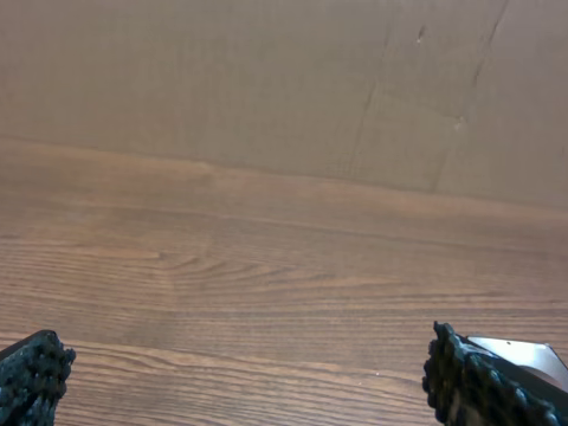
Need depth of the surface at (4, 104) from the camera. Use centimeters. Around 55.2 centimeters
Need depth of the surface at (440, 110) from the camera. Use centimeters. Around 60.1 centimeters
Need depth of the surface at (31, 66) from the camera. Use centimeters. Around 52.9 centimeters
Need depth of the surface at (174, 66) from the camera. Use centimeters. Around 54.4 centimeters
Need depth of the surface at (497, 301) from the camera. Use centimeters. Around 42.3 centimeters
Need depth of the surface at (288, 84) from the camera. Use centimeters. Around 56.7 centimeters
